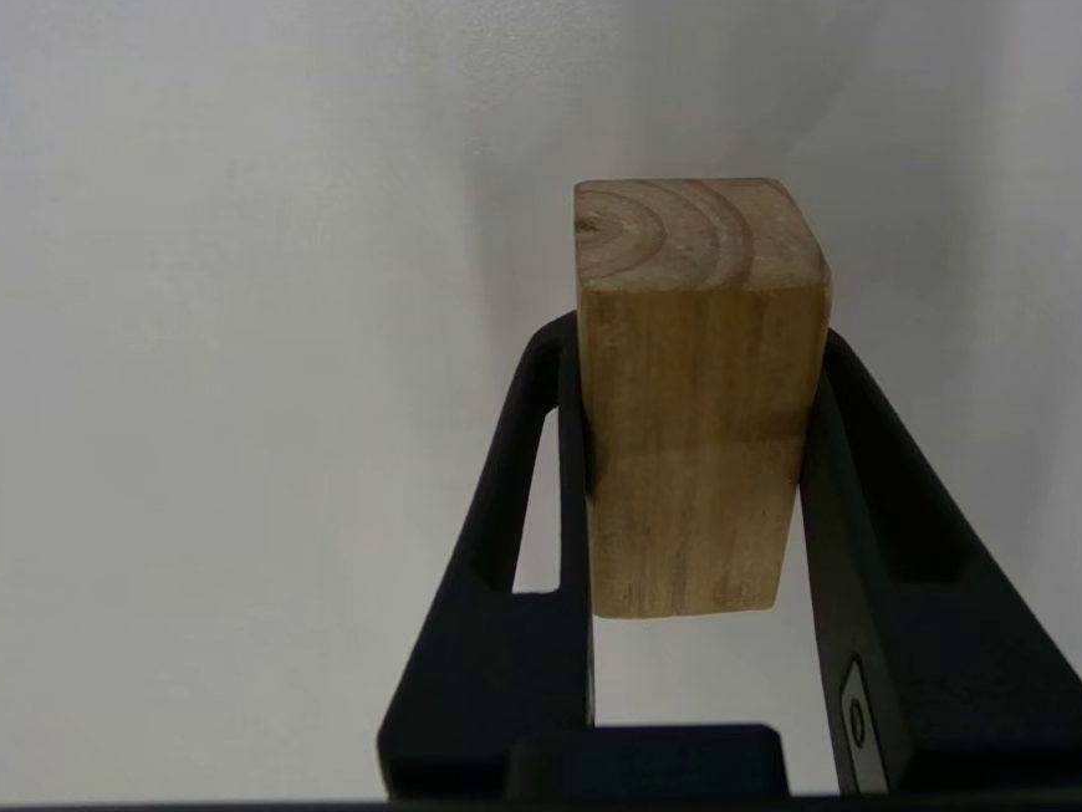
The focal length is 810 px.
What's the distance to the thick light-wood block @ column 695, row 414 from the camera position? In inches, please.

Somewhere near 4.0 inches.

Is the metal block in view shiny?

The block is wooden, not metal.

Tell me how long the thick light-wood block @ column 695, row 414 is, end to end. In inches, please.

Around 2.5 inches long.

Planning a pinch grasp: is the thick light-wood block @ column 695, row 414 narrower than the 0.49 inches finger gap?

no

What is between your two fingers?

A wooden block.

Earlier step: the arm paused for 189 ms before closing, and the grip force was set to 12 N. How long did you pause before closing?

189 ms.

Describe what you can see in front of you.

A rectangular wooden block with visible grain and curved rings on its end is between two black gripper fingers. Behind it is a plain, pale grey-white surface with soft shadows, and nothing else is lying on it.

